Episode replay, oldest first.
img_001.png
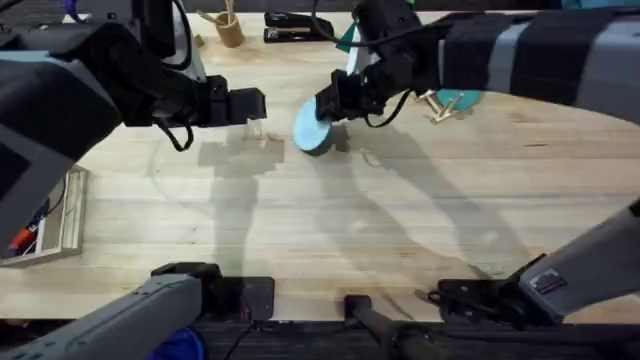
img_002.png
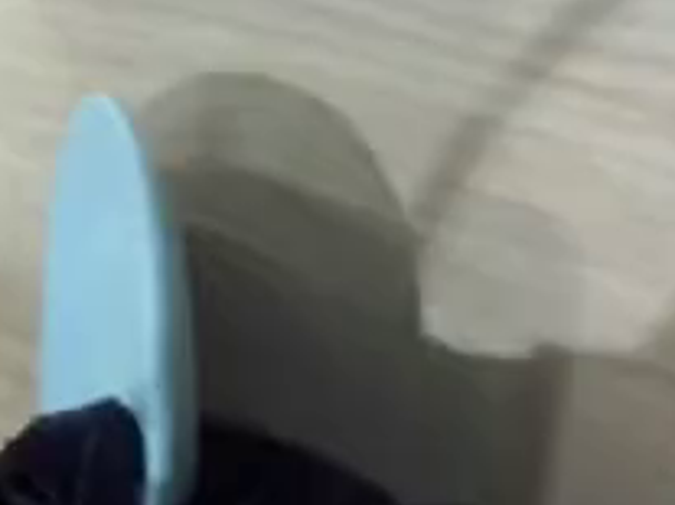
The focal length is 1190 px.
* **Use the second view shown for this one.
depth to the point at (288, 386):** 252 millimetres
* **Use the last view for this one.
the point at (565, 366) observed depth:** 229 millimetres
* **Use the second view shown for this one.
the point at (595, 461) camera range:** 230 millimetres
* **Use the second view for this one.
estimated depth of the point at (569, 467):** 232 millimetres
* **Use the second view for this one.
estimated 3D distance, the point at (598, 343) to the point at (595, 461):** 23 millimetres
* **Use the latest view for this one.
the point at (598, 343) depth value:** 226 millimetres
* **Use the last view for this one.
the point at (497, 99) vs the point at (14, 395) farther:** The point at (14, 395)
